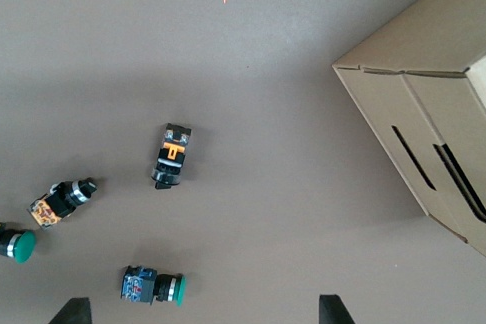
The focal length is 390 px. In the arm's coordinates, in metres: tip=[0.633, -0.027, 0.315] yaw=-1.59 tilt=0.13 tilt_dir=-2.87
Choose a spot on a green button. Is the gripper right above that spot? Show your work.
Green button: pixel (25, 244)
Spot straight below the gripper: (209, 147)
Offset right in the picture: about -0.227 m
Offset up in the picture: about -0.111 m
Picture right, in the arm's axes = (cos(yaw), sin(yaw)) = (cos(-1.59), sin(-1.59)) = (-0.019, -1.000)
Picture up, in the arm's axes = (-sin(yaw), cos(yaw)) = (1.000, -0.019)
Move = offset right * picture right + offset up * picture up = -0.227 * (-0.019, -1.000) + (-0.111) * (1.000, -0.019) = (-0.107, 0.229) m
Target = tip + move = (0.633, -0.027) + (-0.107, 0.229) = (0.526, 0.202) m
Distance to move = sqrt((-0.107)^2 + 0.229^2) = 0.253 m
Lined up (within 0.02 m)? 0.253 >= 0.02, so no
